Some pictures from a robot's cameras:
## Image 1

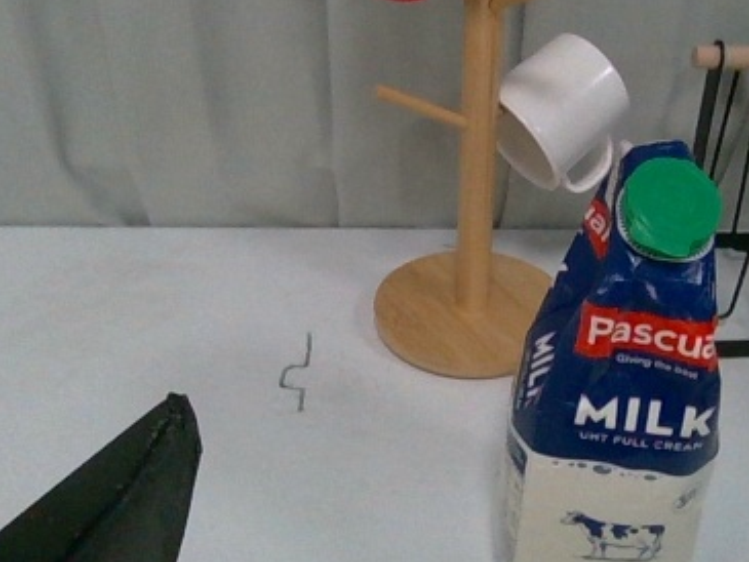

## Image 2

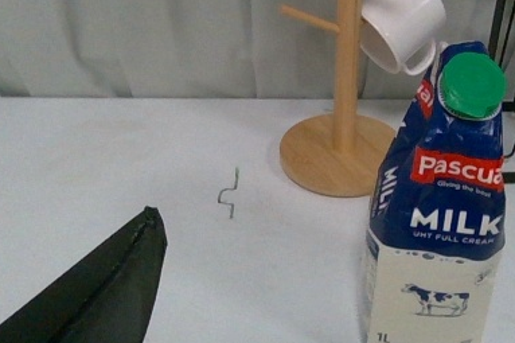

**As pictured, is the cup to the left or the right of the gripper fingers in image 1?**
right

